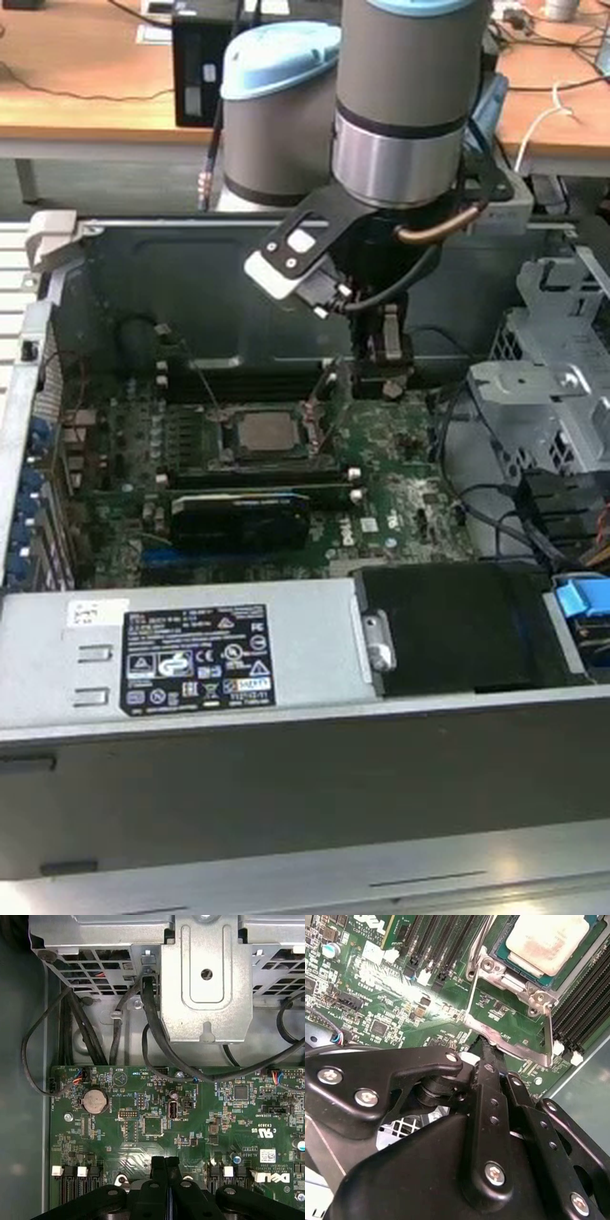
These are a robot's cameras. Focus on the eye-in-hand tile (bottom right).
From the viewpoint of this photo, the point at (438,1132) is 76 mm away.
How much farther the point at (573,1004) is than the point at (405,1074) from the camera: 99 mm.
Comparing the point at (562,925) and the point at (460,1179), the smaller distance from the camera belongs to the point at (460,1179).
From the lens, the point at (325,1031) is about 219 mm away.
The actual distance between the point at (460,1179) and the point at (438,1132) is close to 17 mm.
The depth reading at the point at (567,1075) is 225 mm.
